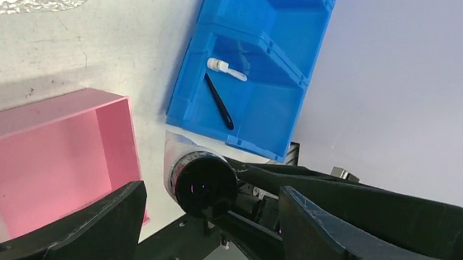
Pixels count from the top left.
**Question:** Lateral shift needed to align the end effector with the pink box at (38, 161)?
[A] left 200 mm
[B] right 200 mm
**Answer:** [A]

**Question:** Can you tell me the distance from the gripper's fingers to the black toothbrush?
[A] 666 mm
[B] 297 mm
[C] 998 mm
[D] 445 mm
**Answer:** [D]

**Question:** how far do the fingers have to go forward to get to the pink box
[A] 324 mm
[B] 87 mm
[C] 209 mm
[D] 134 mm
**Answer:** [D]

